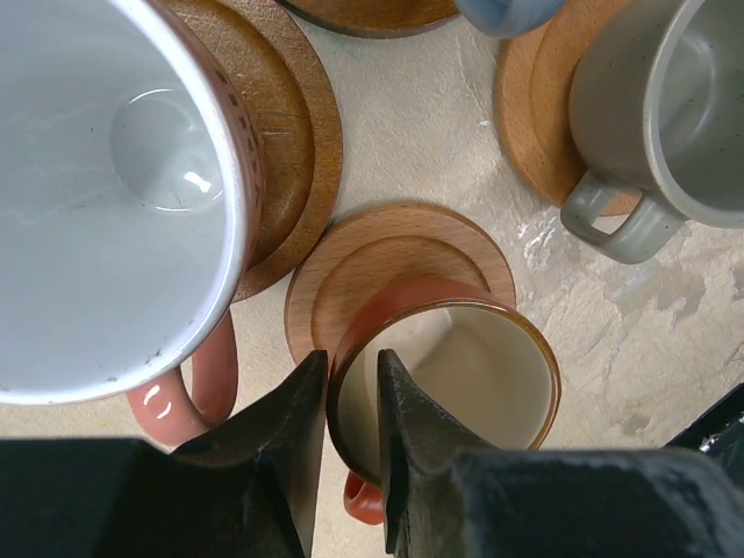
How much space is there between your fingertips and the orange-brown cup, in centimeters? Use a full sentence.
Measured from the fingertips, the orange-brown cup is 4.5 centimetres away.

